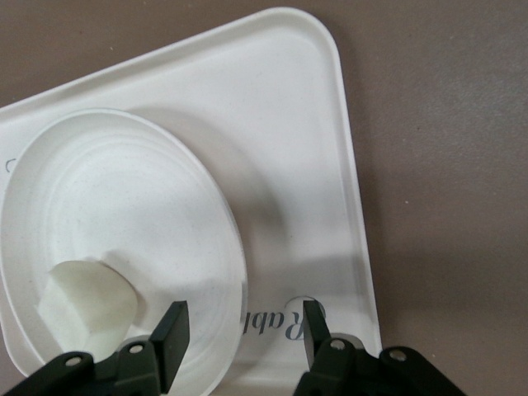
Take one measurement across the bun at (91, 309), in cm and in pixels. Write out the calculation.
True span ≈ 5.8 cm
Edges: (43, 293), (131, 323)
Span in pixels = sqrt((131 - 43)^2 + (323 - 293)^2) = 93 px
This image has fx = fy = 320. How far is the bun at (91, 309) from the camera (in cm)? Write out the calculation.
Depth = focal length * true span / span in pixels = 320 * 5.8 / 93 = 20.0 cm
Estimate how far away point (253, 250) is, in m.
0.20
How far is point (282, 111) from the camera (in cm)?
18.1
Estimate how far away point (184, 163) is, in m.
0.21
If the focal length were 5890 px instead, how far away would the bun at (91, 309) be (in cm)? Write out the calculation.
Depth = focal length * true span / span in pixels = 5890 * 5.8 / 93 = 367.3 cm
